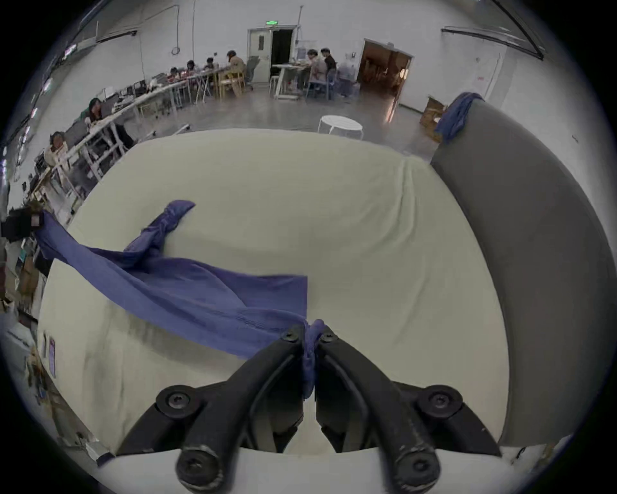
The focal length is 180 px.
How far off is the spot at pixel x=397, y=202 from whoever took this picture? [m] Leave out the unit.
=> 0.581
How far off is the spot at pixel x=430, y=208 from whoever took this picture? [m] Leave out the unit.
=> 0.594
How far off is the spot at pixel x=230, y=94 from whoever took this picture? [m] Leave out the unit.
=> 3.175
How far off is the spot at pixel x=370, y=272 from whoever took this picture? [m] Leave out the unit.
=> 0.419
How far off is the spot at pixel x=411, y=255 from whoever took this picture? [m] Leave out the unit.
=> 0.459
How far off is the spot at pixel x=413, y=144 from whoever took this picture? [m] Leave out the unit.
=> 2.456
